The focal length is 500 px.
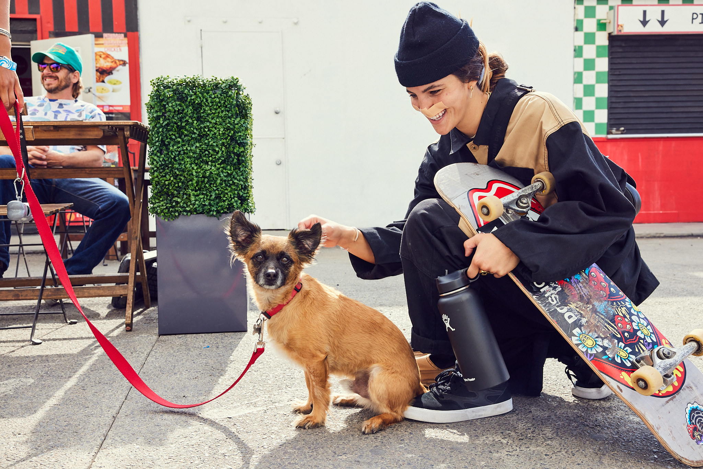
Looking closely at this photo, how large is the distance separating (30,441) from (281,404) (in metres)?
0.88

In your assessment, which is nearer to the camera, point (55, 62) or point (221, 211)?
point (221, 211)

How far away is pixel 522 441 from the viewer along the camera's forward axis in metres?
1.71

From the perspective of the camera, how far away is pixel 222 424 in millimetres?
1873

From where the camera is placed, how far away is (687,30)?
24.8ft

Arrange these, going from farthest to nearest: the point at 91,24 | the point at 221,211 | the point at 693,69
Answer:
the point at 693,69, the point at 91,24, the point at 221,211

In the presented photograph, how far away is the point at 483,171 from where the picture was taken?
1.86 metres

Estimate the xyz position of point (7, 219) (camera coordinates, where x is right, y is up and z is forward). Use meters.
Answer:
(-2.06, 0.09, 3.01)

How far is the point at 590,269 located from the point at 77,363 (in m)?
2.35

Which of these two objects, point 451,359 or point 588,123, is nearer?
point 451,359

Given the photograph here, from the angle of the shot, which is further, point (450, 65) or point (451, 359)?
point (451, 359)

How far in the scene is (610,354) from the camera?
157 centimetres

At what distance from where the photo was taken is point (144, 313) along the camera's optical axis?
344 centimetres

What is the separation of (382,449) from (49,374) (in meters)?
1.62

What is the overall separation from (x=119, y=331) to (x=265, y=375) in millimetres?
1144

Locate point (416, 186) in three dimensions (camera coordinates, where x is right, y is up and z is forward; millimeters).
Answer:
(308, 226, 2373)

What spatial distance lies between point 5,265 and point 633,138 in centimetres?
808

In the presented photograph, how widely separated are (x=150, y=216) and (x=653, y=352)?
5966 mm

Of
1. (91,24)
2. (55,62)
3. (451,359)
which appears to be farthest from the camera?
(91,24)

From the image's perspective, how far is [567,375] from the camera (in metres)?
2.19

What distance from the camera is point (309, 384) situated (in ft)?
6.46

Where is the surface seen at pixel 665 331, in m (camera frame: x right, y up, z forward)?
(1.79, -0.56, 2.87)

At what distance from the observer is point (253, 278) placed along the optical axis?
2.16 metres
